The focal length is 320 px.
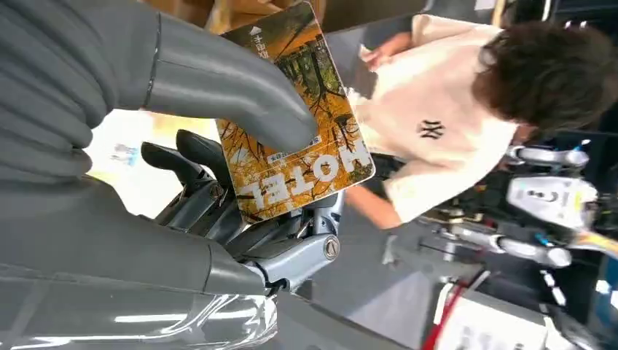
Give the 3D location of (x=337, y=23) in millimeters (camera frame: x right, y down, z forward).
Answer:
(32, -175, 357)

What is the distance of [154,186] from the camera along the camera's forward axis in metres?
0.376

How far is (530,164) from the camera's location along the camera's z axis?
1525 millimetres

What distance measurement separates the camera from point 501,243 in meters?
1.518

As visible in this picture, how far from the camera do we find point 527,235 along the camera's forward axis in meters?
1.546

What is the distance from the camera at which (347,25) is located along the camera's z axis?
1.138 ft

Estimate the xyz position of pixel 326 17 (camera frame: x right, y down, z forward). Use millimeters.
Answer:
(20, -189, 371)

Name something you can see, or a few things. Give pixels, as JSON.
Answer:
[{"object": "card", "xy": [296, 176]}]

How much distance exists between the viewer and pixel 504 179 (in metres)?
1.522

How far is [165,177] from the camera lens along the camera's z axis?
383 millimetres

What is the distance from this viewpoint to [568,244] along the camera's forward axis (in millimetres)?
1418
